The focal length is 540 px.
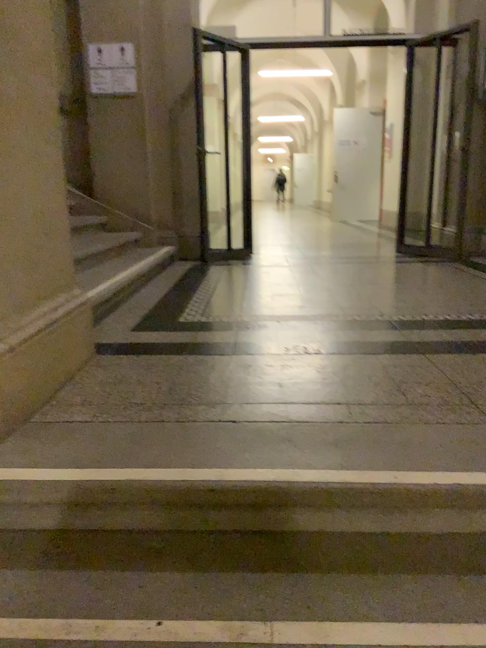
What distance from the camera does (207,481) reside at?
1289 mm

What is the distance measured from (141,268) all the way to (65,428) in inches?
99.9

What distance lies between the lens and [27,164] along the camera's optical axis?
1.75m

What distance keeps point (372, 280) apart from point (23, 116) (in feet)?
9.04

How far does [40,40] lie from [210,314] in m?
1.61

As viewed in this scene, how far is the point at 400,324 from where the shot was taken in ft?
8.95

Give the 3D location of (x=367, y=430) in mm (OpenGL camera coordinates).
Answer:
(360, -326, -1545)

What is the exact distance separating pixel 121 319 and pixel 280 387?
54.8 inches

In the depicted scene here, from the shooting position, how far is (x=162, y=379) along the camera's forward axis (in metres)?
1.98

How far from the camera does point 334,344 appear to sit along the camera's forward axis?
2406 millimetres

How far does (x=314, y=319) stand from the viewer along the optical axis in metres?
2.89

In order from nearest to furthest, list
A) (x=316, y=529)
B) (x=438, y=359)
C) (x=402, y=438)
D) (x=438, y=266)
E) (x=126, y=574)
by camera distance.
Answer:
(x=126, y=574) < (x=316, y=529) < (x=402, y=438) < (x=438, y=359) < (x=438, y=266)

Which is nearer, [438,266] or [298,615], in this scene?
[298,615]

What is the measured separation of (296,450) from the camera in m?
1.43

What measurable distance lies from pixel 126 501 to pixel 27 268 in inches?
33.6

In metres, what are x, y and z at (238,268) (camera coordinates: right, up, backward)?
(-0.03, 0.41, -4.58)

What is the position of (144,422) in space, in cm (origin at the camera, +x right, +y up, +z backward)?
(-29, -32, -162)

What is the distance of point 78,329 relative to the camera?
2.13 metres

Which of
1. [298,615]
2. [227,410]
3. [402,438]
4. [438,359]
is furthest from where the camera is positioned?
[438,359]

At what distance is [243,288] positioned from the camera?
3770 mm

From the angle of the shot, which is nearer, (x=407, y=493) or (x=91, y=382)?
(x=407, y=493)

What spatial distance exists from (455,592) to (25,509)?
1.02 metres

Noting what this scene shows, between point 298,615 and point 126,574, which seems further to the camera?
point 126,574
